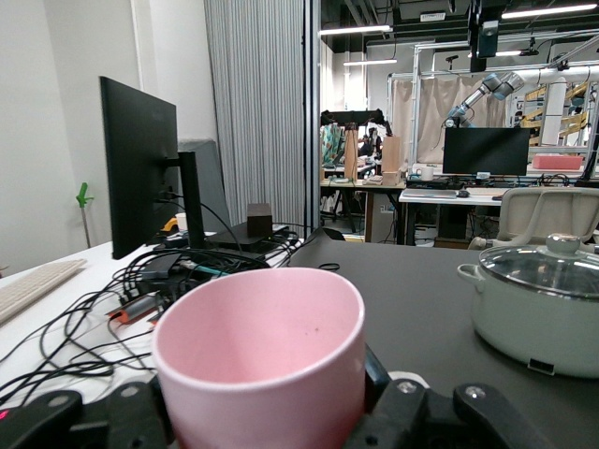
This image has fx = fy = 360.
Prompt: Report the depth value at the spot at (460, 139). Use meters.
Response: Depth: 2.481 m.

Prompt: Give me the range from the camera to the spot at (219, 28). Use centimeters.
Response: Depth: 240.5 cm.

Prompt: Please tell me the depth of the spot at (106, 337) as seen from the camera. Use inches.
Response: 26.5 in from the camera.

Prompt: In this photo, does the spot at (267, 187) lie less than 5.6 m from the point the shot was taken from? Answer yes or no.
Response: Yes

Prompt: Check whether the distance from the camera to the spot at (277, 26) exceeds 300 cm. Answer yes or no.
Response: No

